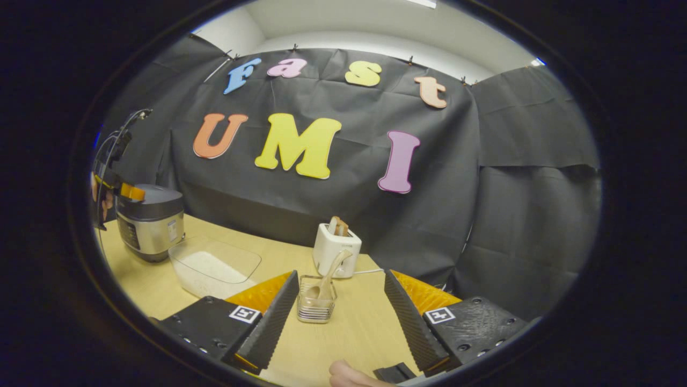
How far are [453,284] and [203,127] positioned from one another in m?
1.654

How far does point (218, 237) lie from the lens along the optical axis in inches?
23.66

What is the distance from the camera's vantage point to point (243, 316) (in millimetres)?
61

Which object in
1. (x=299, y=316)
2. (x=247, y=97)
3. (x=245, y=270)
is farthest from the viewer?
(x=247, y=97)

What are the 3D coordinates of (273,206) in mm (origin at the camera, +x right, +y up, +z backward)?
(-291, 15, -731)

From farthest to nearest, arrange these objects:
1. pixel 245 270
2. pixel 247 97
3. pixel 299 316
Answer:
pixel 247 97 → pixel 245 270 → pixel 299 316

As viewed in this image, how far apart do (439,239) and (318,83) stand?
1.070 meters

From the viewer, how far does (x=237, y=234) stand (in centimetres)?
70.3

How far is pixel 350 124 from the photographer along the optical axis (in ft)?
2.350

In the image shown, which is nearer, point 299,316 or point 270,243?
point 299,316

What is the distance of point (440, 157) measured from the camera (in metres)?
0.721

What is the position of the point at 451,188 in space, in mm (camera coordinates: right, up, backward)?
(518, 111, -717)

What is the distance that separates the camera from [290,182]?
72.9 centimetres

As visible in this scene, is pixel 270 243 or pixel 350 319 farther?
pixel 270 243

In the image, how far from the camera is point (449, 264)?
2.419ft

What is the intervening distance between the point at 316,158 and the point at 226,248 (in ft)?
1.816

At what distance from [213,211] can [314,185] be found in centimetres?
53.1

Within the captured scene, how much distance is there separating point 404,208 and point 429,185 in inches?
6.66

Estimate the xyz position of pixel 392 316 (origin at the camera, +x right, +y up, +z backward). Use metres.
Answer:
(0.135, -0.320, -0.374)

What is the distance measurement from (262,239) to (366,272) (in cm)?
48.1

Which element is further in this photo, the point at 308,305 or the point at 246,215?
the point at 246,215

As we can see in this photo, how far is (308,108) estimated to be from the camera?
702mm

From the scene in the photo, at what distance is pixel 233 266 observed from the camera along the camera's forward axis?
45.4 cm
